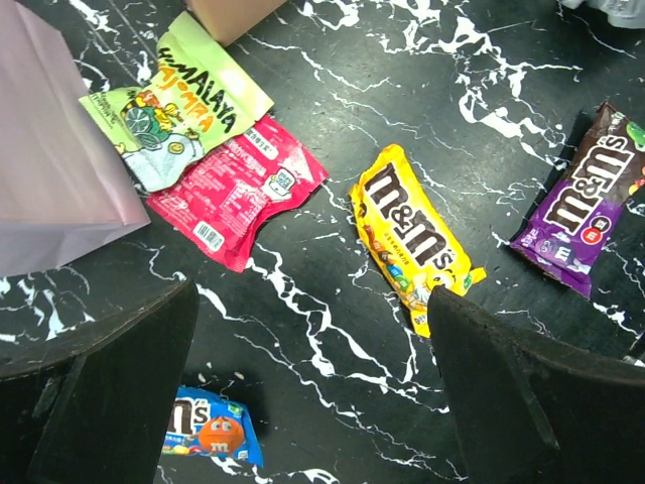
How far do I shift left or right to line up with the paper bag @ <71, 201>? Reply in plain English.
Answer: Roughly 4.9 inches to the left.
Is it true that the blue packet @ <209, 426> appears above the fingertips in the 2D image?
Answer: No.
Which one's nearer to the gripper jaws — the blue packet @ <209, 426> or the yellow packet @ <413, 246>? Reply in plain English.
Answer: The yellow packet sits closer.
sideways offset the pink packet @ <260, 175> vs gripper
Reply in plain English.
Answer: It's 1.5 inches to the left.
